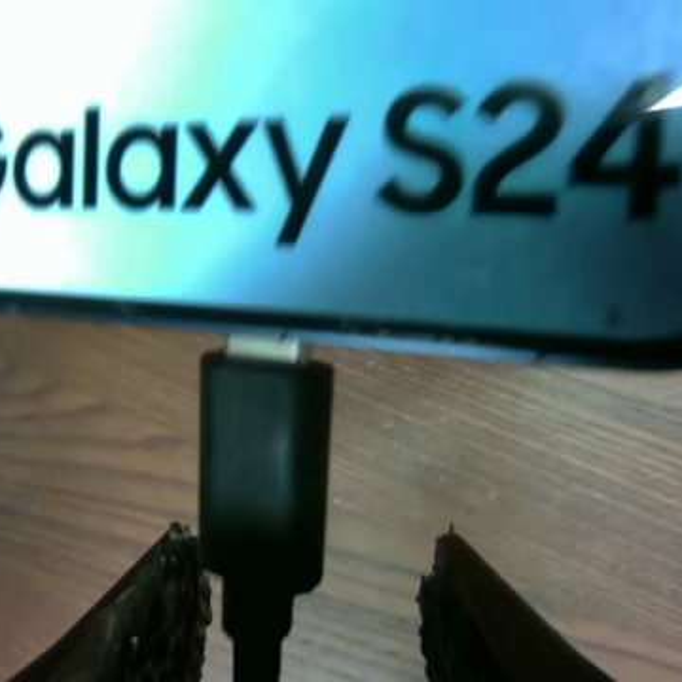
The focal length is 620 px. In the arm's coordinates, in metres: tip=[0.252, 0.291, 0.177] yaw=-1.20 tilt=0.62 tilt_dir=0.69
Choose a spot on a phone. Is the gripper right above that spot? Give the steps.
Phone: at (482, 179)
Going straight down, the gripper lands at: (326, 564)
Gap right in the picture ≈ 0.024 m
Gap up in the picture ≈ 0.036 m
Picture right, in the arm's axes = (cos(yaw), sin(yaw)) = (cos(-1.20), sin(-1.20)) = (0.362, -0.932)
Picture up, in the arm's axes = (-sin(yaw), cos(yaw)) = (0.932, 0.362)
Move = gap right * picture right + gap up * picture up = 0.024 * (0.362, -0.932) + 0.036 * (0.932, 0.362) = (0.042, -0.009) m
Target = tip + move = (0.252, 0.291) + (0.042, -0.009) = (0.294, 0.282) m
Distance to move = sqrt(0.042^2 + (-0.009)^2) = 0.043 m
Lined up (within 0.02 m)? 0.043 >= 0.02, so no
